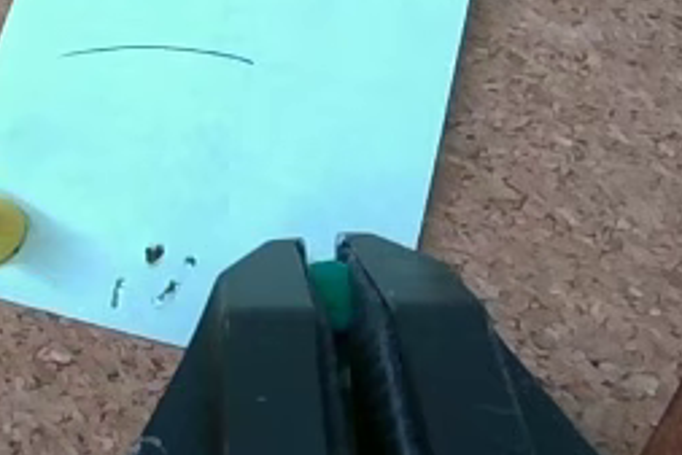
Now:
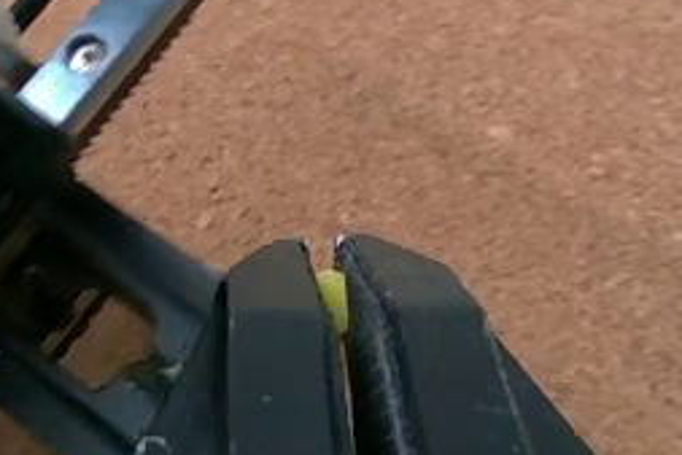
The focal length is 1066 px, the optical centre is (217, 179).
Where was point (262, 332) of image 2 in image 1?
on the gripper
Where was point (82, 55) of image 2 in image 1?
out of view
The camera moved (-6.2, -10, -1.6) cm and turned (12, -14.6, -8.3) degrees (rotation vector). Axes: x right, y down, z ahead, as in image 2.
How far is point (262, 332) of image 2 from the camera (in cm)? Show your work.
Same point in image 1: it moves with the camera, so can't triangulate
Estimated depth ≈ 7.6 cm
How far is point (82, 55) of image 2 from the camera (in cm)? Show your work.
Same point in image 1: out of view, so can't triangulate
Estimated depth ≈ 15.2 cm
